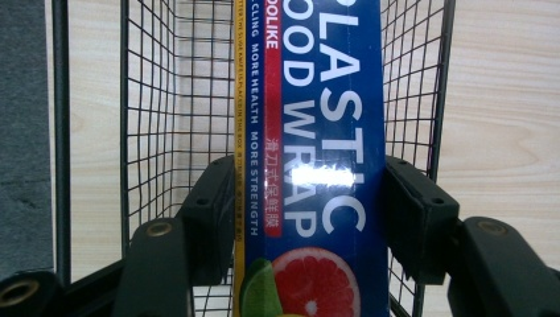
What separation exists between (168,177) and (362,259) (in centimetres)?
15.9

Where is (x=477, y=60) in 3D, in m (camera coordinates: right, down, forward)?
(0.149, -0.074, 0.214)

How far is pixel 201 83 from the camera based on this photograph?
0.655 ft

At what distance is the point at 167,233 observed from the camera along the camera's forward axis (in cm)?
6.7

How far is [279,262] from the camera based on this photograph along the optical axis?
3.28 inches

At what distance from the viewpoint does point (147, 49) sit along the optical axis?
195mm

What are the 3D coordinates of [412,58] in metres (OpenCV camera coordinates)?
(0.098, -0.074, 0.210)

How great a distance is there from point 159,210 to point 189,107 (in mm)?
77

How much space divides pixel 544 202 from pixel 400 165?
0.229 metres

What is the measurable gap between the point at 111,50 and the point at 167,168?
0.088 meters

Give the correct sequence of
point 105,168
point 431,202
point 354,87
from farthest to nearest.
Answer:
point 105,168
point 354,87
point 431,202

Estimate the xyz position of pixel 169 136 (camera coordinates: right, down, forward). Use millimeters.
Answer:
(-78, -16, 202)

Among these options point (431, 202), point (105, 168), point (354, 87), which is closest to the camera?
point (431, 202)

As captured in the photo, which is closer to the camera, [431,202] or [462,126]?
[431,202]

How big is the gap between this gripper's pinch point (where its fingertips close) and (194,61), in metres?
0.131

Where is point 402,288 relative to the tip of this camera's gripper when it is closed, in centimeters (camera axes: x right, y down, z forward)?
(9.0, 9.8, 11.8)

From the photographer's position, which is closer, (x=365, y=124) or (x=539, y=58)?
(x=365, y=124)

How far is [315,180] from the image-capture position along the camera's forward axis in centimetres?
8.8

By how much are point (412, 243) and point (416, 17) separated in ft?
0.627

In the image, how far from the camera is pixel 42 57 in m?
0.790

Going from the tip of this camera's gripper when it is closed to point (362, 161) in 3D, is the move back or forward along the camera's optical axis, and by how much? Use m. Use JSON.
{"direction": "back", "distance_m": 0.022}

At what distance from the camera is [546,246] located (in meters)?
0.239

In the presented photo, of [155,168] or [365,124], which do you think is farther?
[155,168]

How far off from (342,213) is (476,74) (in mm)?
199

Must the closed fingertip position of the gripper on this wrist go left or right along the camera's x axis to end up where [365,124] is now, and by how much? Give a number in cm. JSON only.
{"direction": "right", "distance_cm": 1.8}

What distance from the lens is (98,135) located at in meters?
0.199

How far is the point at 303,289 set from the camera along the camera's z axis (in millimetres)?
83
